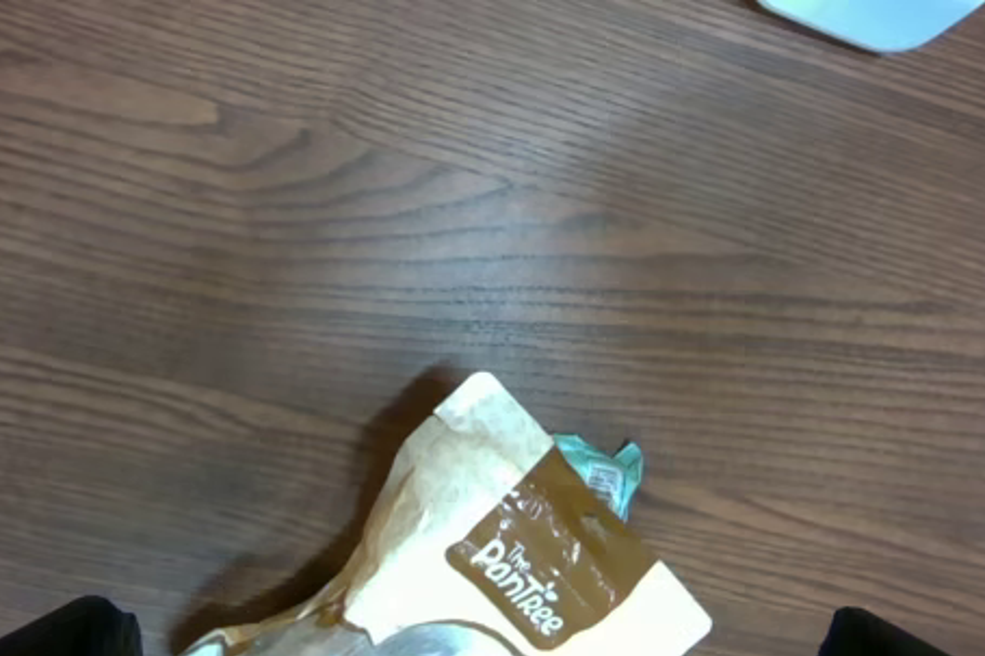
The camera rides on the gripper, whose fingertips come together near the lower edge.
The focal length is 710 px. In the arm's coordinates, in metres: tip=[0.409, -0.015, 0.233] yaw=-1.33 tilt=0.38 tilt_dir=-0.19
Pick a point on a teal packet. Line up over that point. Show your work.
Teal packet: at (609, 473)
Spot straight below the gripper: (385, 404)
Error right in the image ≈ 0.104 m
Error up in the image ≈ -0.031 m
Image right, in the arm's axes = (cos(yaw), sin(yaw)) = (cos(-1.33), sin(-1.33)) = (0.238, -0.971)
Image up, in the arm's axes = (-sin(yaw), cos(yaw)) = (0.971, 0.238)
Move = error right × image right + error up × image up = 0.104 × (0.238, -0.971) + (-0.031) × (0.971, 0.238) = (-0.005, -0.108) m
Goal = tip + move = (0.409, -0.015) + (-0.005, -0.108) = (0.404, -0.123) m
Length of the move = √((-0.005)² + (-0.108)²) = 0.108 m
Lined up before the move (within 0.02 m)? 0.108 ≥ 0.02, so no
